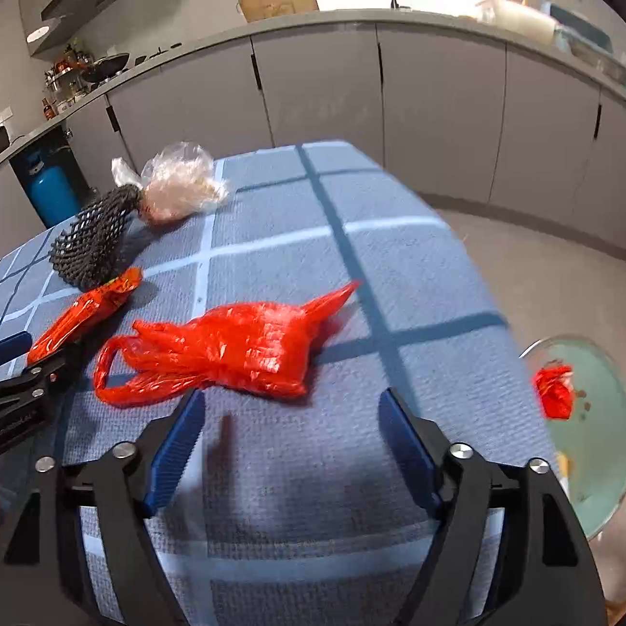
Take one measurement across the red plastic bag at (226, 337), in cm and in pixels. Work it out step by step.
Actual span ≈ 4.4 cm
Edge pixels: (221, 306), (235, 388)
Span in pixels = √((235 − 221)² + (388 − 306)²) = 83 px
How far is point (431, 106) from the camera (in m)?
0.720
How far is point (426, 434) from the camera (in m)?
0.082
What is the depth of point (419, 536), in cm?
8.9
